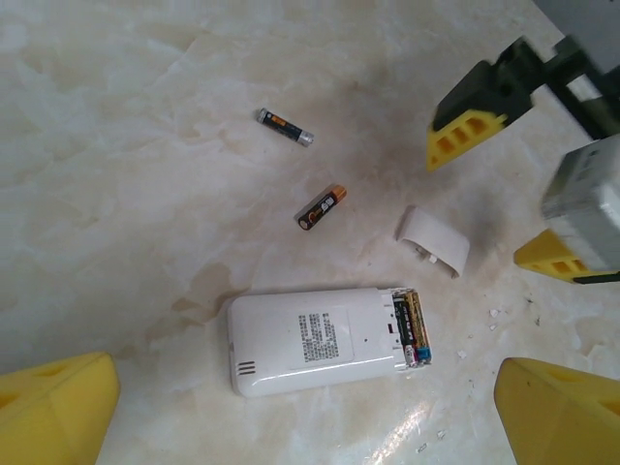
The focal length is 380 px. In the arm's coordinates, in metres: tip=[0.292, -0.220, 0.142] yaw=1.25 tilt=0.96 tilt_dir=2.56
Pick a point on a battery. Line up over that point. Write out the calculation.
Battery: pixel (265, 118)
Where the gripper would land: (221, 400)
Offset right in the picture ≈ 0.011 m
Offset up in the picture ≈ 0.186 m
Picture right, in the arm's axes = (cos(yaw), sin(yaw)) = (cos(1.25), sin(1.25)) = (0.315, 0.949)
Picture up, in the arm's axes = (-sin(yaw), cos(yaw)) = (-0.949, 0.315)
Move = offset right × picture right + offset up × picture up = 0.011 × (0.315, 0.949) + 0.186 × (-0.949, 0.315) = (-0.173, 0.069) m
New position = tip + move = (0.292, -0.220) + (-0.173, 0.069) = (0.119, -0.151) m
Distance to move = √((-0.173)² + 0.069²) = 0.186 m
Lined up already (within 0.02 m)? 0.186 ≥ 0.02, so no
